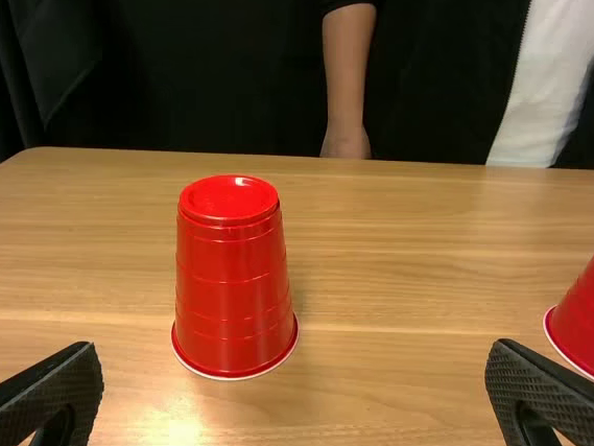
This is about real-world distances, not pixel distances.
line length point (441,306) to point (57,138): 674 mm
depth to point (531,47): 570 mm
point (493,354) ↔ point (531,47) distance: 630 mm
depth at point (57,138): 693 mm
point (76,63) distance to camera: 622 mm
further back: point (441,306) or point (326,49): point (326,49)
sensor-to-point (493,354) distance: 80 mm
point (364,114) camera distance: 664 mm
